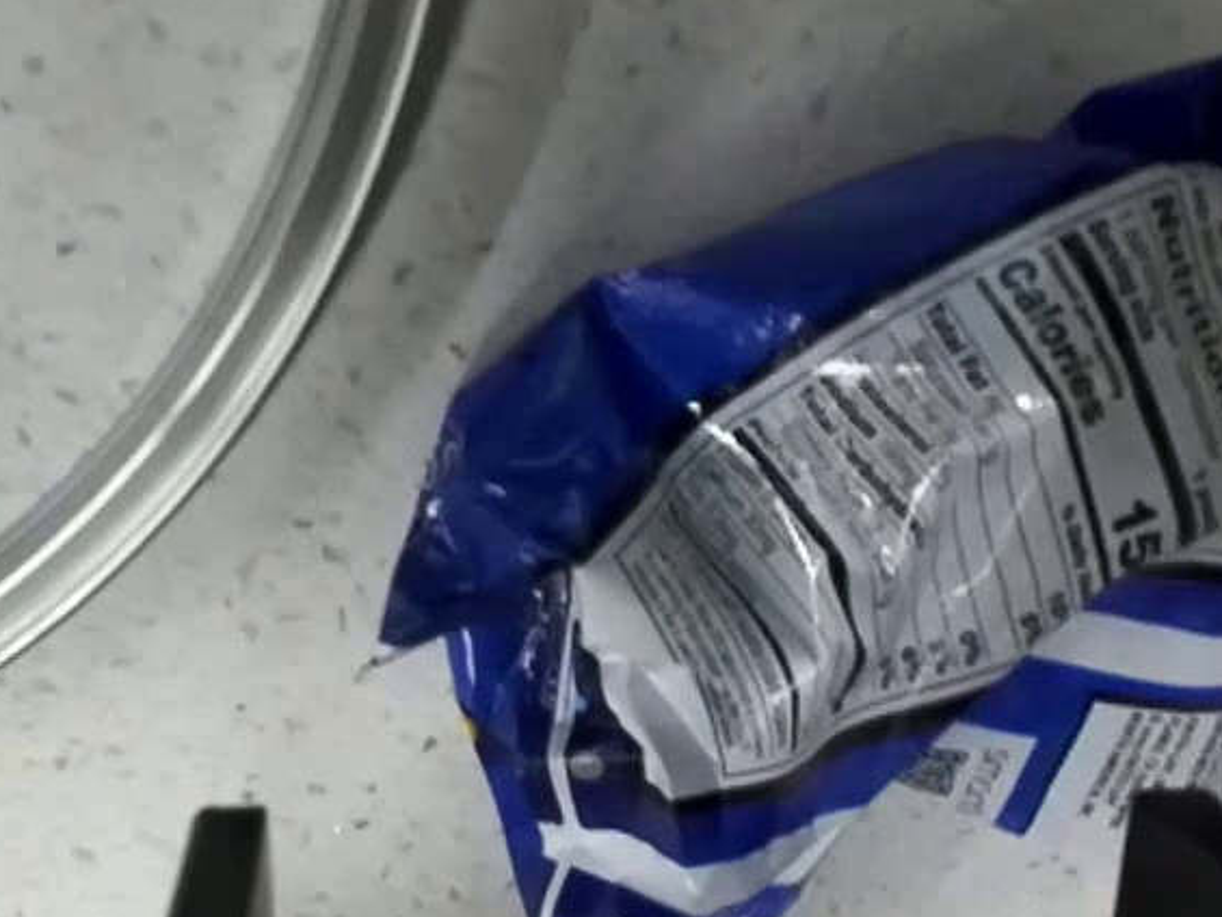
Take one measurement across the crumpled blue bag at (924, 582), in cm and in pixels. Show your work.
Real size ≈ 9.3 cm
Opposite edges: (780, 212), (1022, 832)
Size in pixels = √((1022 - 780)² + (832 - 212)²) = 666 px
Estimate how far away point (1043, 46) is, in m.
0.21
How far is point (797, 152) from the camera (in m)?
0.21
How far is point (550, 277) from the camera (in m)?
0.22
